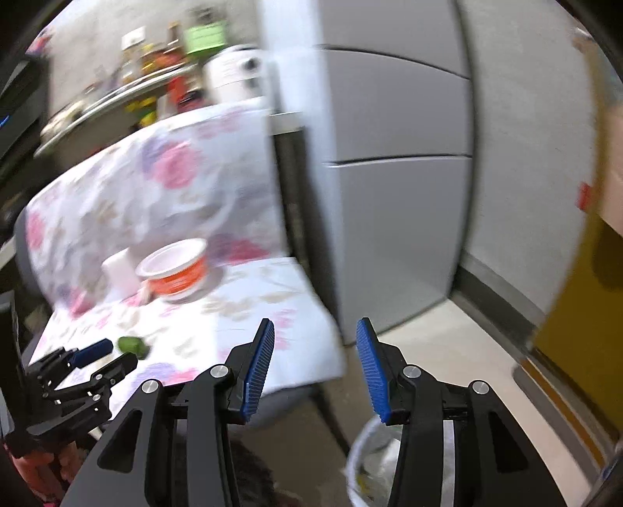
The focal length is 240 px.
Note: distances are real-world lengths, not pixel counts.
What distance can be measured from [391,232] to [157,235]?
58.0 cm

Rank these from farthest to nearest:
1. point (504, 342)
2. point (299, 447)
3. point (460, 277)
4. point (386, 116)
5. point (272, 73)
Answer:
point (460, 277) > point (504, 342) > point (272, 73) > point (299, 447) > point (386, 116)

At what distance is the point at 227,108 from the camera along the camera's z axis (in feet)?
1.35

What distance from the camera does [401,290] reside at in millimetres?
760

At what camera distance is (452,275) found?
85.5 centimetres

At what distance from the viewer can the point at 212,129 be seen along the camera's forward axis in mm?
412

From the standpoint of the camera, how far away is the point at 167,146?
1.307ft

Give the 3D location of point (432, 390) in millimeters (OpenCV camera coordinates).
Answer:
(39, 41, 64)

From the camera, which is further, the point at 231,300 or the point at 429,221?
the point at 429,221

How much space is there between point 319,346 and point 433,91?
66.1 centimetres

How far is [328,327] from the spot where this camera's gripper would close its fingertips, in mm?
175

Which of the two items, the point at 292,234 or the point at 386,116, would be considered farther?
the point at 292,234

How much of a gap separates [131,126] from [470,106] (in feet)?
3.96

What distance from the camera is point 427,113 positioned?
18.83 inches

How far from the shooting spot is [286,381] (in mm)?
233

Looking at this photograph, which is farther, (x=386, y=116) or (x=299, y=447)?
(x=299, y=447)

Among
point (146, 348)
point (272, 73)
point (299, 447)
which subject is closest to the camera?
point (146, 348)

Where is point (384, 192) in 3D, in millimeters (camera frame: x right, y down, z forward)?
(174, -179, 550)

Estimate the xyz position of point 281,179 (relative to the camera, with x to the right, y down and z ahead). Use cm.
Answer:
(-8.6, -23.5, 61.6)

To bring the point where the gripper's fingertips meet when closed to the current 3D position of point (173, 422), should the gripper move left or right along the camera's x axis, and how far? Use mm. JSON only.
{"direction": "left", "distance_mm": 51}

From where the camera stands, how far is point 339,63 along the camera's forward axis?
0.36 metres

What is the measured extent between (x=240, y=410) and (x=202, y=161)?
1.611 ft

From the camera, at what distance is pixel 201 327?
1.082 ft

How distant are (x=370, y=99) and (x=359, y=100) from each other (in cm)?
3.0

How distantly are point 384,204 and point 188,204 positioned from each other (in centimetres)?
45.7

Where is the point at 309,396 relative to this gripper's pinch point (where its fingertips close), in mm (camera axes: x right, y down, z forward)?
(-5, 108, 110)

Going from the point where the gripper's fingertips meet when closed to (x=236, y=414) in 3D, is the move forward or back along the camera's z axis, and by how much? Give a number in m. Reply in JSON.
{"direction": "back", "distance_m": 0.067}
